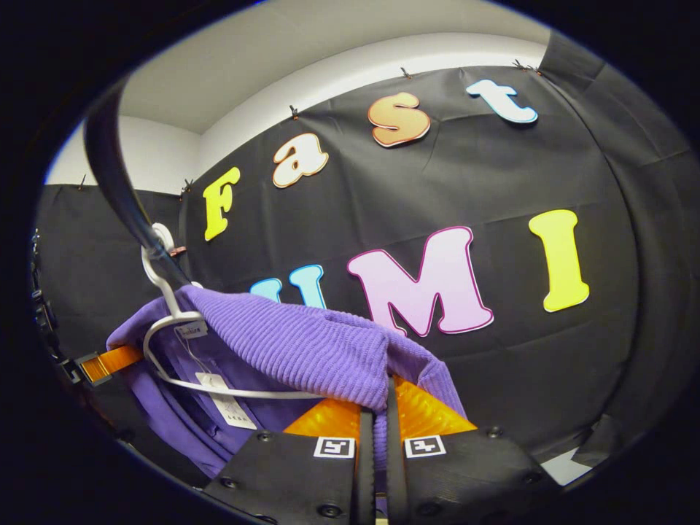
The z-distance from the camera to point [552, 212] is 428 mm.
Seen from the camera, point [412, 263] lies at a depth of 572 mm.
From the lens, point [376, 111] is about 648 mm away.
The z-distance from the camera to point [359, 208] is 640 mm.
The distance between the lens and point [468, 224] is 525 mm.
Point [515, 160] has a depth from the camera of 475 mm.
